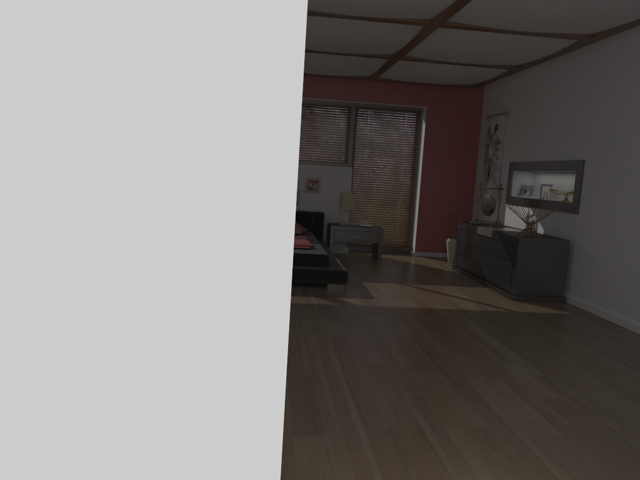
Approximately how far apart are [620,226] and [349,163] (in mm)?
4012

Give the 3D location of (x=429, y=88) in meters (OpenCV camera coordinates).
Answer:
(1.51, -2.10, 7.68)

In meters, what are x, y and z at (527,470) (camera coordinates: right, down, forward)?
(0.80, 0.89, 2.15)

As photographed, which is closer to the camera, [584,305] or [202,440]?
[202,440]

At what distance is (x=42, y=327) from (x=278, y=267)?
56cm

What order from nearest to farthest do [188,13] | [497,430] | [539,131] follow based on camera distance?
[188,13]
[497,430]
[539,131]

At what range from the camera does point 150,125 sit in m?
1.25

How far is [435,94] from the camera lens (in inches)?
303

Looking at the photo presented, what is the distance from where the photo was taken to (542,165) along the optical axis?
5.98 m

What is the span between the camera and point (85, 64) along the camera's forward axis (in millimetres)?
1223

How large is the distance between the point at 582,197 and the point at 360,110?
351 centimetres

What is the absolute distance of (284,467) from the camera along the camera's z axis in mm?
2059

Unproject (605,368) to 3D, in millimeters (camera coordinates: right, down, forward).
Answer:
(1779, 799, 3448)

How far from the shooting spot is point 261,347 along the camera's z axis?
1.34 metres

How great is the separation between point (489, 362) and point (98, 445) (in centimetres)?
263

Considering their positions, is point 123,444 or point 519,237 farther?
point 519,237

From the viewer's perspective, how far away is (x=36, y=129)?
4.03 feet

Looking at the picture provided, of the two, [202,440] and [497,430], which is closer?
[202,440]

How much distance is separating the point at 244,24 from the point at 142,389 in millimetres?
883

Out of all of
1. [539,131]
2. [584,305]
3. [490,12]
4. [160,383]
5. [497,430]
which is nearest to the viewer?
[160,383]

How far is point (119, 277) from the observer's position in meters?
1.29

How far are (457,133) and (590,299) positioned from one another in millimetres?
3491

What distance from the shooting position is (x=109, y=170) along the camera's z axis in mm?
1256
